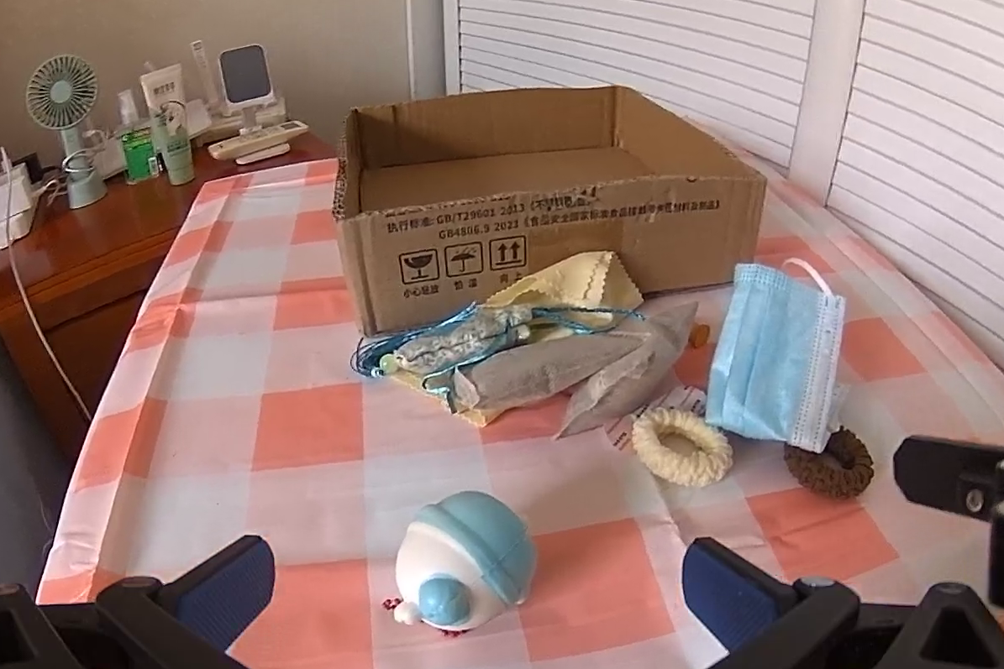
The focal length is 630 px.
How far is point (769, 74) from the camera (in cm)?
56.0
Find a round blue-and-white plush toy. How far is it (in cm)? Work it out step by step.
Location: (468, 570)
Opposite edges: (464, 632), (467, 491)
Apparent size = √((467 − 464)² + (632 − 491)²) = 141 px
Physical size ≈ 4.8 cm
Depth = focal length × physical size ÷ apparent size = 630 × 4.8 ÷ 141 = 21.4 cm
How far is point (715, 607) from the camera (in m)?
0.12
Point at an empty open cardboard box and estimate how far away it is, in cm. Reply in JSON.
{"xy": [554, 251], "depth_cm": 34.0}
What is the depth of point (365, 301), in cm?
33.6
